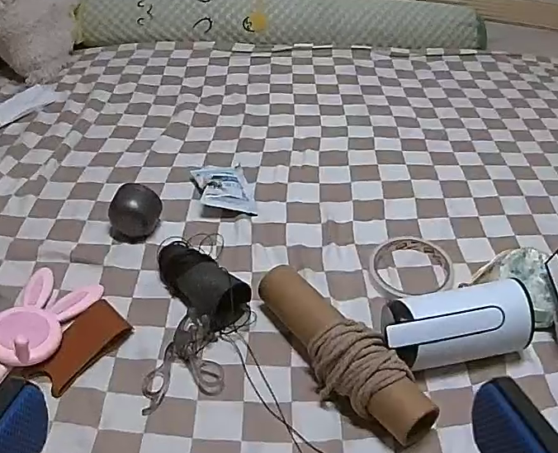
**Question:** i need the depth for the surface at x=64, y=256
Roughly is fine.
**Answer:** 0.52 metres

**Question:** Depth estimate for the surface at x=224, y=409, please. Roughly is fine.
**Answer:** 0.40 metres

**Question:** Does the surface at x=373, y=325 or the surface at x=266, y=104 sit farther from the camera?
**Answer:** the surface at x=266, y=104

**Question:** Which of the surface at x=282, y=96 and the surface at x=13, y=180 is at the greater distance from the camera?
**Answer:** the surface at x=282, y=96

